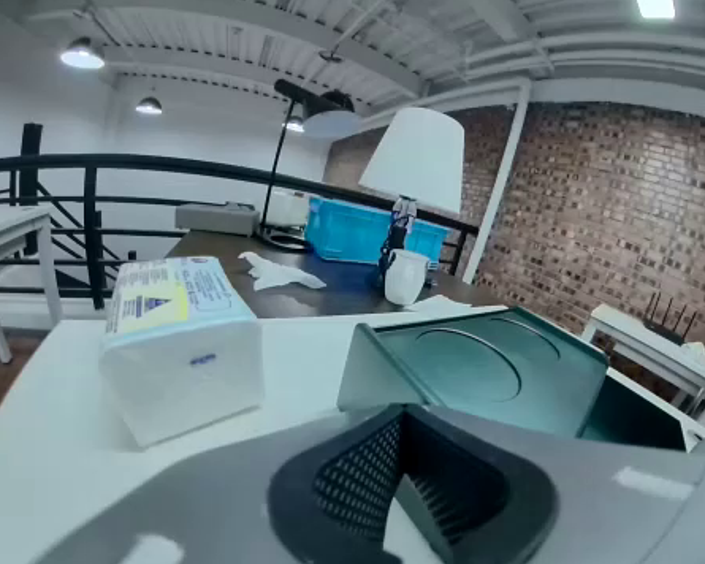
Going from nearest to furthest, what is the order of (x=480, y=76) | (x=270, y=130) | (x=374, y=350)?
1. (x=374, y=350)
2. (x=480, y=76)
3. (x=270, y=130)

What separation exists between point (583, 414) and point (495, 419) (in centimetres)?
8.1

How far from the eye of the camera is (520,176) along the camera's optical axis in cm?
181.3

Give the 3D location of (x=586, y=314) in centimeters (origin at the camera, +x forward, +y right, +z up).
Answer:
(128.9, 178.4, -24.9)

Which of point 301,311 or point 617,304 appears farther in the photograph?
point 617,304

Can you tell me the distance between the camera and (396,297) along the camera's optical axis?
0.432 meters

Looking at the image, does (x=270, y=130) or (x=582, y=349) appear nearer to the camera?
(x=582, y=349)

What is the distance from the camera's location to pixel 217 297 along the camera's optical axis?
0.514 ft

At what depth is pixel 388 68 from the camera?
2854 millimetres

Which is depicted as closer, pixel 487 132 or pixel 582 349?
pixel 582 349

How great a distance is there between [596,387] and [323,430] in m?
0.229

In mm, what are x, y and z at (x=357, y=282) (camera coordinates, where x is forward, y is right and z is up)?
(522, 10, -2)

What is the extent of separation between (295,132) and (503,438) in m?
6.357

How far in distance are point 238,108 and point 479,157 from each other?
16.576 ft

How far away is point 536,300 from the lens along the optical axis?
168.6cm

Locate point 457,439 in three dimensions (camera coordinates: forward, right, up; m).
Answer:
(0.066, 0.033, -0.054)

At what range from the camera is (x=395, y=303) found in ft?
1.461

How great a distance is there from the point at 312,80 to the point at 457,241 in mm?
4602

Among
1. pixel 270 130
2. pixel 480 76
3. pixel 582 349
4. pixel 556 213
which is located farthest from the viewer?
pixel 270 130

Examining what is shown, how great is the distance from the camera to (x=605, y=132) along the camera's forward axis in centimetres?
107.3

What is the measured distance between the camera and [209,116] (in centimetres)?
433.1

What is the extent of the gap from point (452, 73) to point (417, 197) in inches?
148.26

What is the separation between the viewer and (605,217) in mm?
1162
